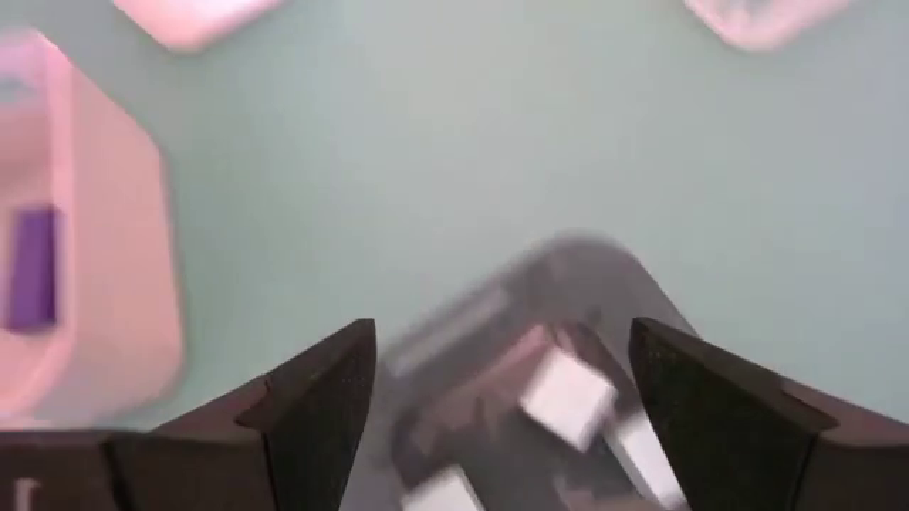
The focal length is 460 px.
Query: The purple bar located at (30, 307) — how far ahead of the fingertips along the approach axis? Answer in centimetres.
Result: 13.7 centimetres
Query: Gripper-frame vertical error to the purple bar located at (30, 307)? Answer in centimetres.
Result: Down 6.2 centimetres
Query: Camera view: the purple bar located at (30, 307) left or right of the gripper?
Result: Left
